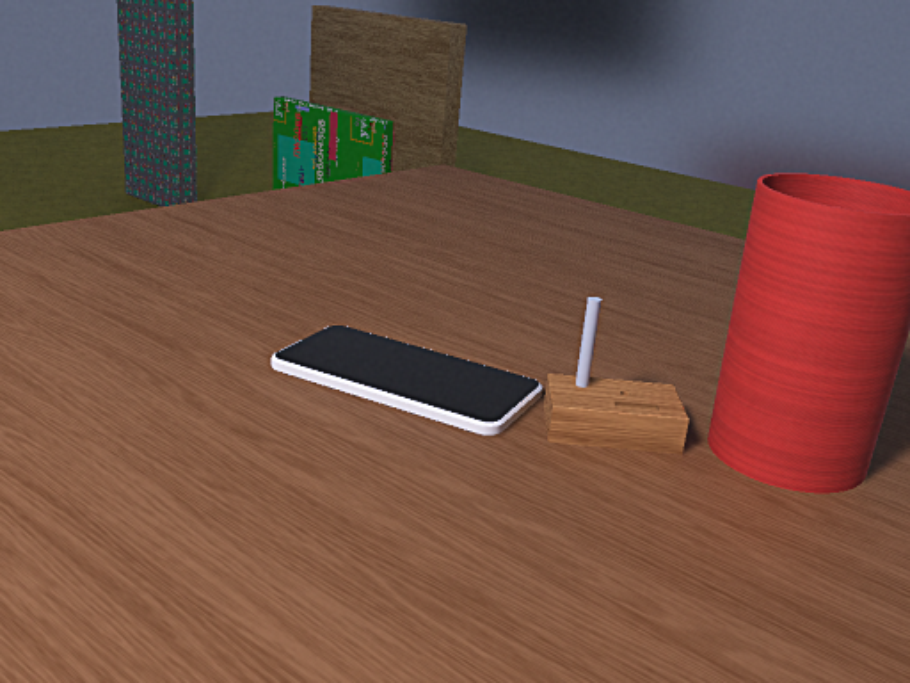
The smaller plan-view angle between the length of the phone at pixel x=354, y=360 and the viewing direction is 64 degrees.
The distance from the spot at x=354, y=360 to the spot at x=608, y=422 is 6.3 in.
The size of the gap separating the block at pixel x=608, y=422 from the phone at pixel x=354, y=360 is 0.2 in.
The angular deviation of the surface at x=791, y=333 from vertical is 1 degree.
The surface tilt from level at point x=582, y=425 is 90 degrees.
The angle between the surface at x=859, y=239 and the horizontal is 90 degrees.
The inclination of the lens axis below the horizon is 22 degrees.
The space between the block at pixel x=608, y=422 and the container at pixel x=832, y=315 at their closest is 0.7 in.
